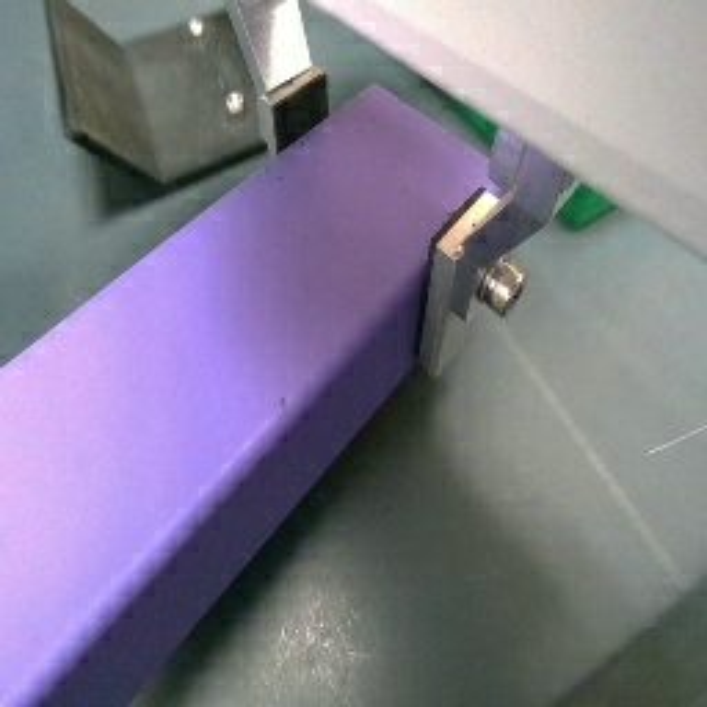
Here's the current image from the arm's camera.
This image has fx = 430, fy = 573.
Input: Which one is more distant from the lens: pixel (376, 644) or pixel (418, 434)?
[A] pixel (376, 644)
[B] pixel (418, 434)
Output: B
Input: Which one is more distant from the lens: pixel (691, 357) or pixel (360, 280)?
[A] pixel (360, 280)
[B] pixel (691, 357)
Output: B
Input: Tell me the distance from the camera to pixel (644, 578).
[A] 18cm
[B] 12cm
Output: B
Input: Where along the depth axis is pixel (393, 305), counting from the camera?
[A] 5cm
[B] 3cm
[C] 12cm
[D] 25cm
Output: C
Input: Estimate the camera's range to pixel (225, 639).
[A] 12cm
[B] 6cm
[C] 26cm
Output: A
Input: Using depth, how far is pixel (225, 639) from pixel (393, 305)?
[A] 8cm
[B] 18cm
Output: A
